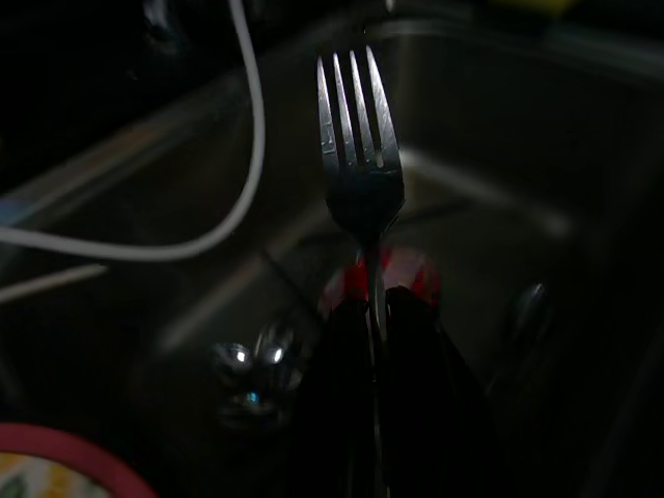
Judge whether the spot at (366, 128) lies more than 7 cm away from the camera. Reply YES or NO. YES
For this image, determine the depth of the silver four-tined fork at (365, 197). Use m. 0.11 m
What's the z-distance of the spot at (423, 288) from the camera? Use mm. 405 mm
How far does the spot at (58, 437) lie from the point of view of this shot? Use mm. 146 mm
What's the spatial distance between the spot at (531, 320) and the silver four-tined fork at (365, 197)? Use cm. 35 cm
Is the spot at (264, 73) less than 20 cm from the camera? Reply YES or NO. NO
